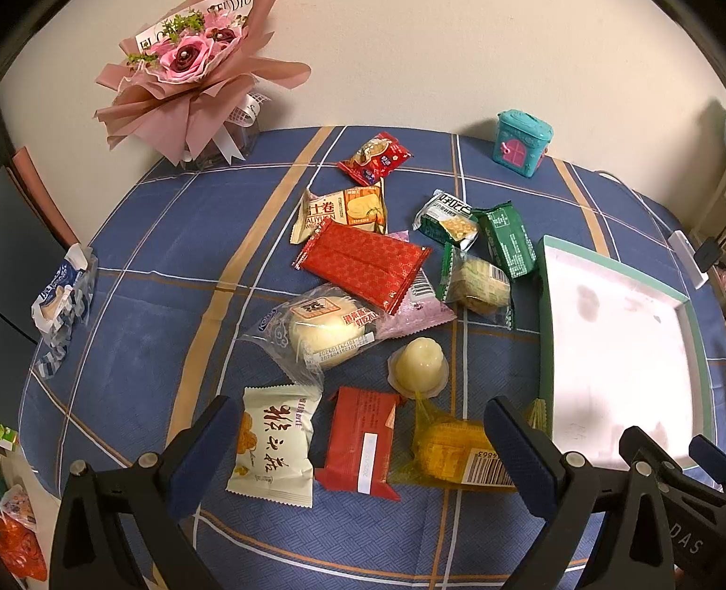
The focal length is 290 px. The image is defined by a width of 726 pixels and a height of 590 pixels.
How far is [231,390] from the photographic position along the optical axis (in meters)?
0.213

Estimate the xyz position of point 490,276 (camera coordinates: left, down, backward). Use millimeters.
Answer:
(-115, -18, -242)

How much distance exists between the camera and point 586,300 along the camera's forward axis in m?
0.242

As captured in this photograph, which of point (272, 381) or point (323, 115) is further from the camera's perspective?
point (323, 115)

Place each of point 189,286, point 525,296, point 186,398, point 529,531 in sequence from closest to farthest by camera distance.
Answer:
point 529,531 < point 186,398 < point 525,296 < point 189,286

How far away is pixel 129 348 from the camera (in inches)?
9.36

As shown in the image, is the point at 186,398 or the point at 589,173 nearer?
the point at 186,398

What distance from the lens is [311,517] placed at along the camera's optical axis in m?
0.157

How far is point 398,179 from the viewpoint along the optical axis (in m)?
0.358

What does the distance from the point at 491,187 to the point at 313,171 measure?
24.9 cm

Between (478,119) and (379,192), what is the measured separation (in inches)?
11.89

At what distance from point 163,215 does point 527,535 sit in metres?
0.585

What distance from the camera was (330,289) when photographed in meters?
0.231

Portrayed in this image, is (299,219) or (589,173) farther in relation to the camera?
(589,173)

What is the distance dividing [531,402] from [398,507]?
0.402ft

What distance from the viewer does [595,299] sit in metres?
0.243

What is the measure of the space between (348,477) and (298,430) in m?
0.048

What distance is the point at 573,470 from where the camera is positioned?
5.4 cm

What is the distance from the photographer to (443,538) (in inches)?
5.62

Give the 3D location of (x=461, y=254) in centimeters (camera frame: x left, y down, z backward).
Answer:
(-8.9, -3.8, -25.1)

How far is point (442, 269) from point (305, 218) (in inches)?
5.72

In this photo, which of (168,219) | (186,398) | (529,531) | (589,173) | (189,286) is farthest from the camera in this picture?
(589,173)

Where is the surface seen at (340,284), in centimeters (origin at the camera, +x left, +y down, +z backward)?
(1.8, -0.9, -23.5)
